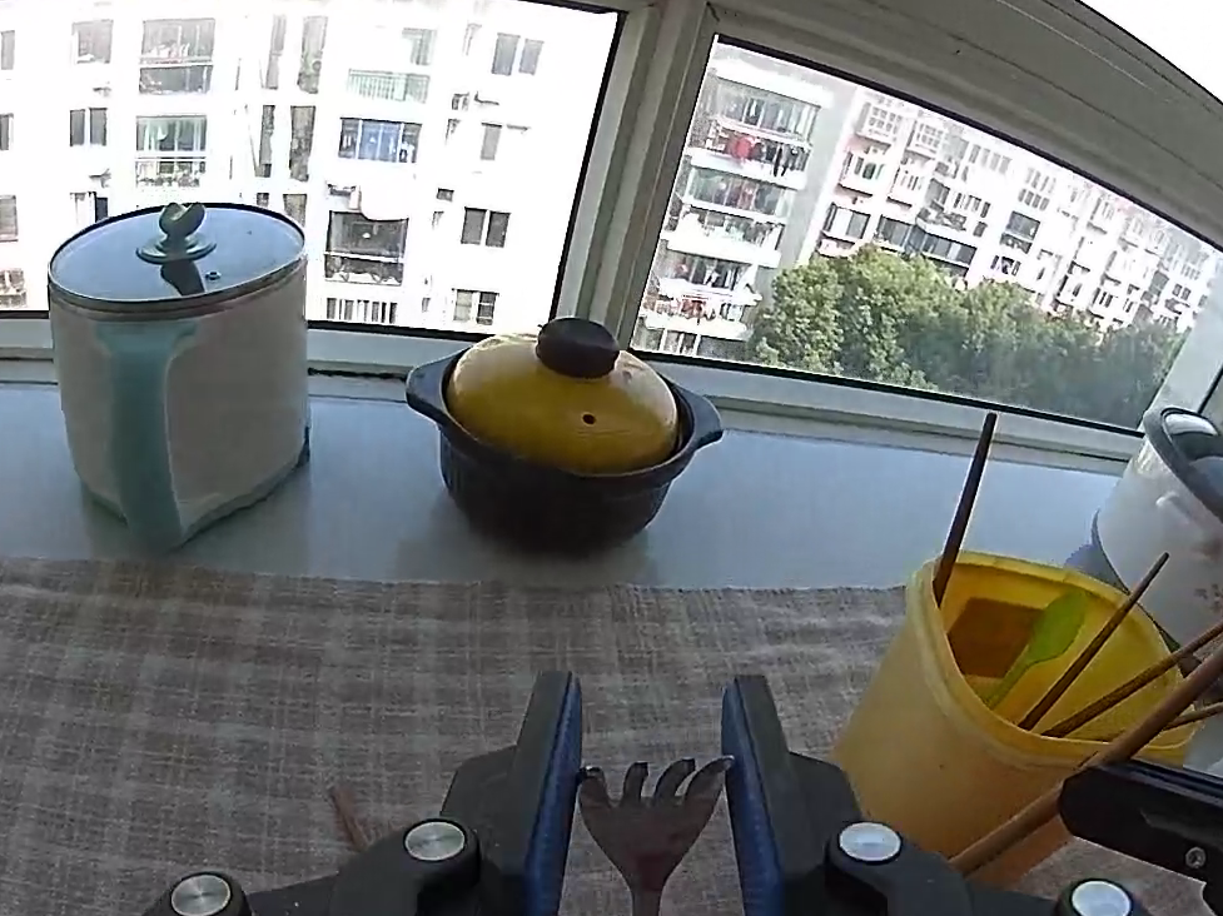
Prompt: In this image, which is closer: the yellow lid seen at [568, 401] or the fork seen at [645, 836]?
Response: the fork

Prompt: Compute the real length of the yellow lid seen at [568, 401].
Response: 14.3 cm

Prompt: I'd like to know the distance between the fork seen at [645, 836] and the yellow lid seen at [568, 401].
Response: 34.7 cm

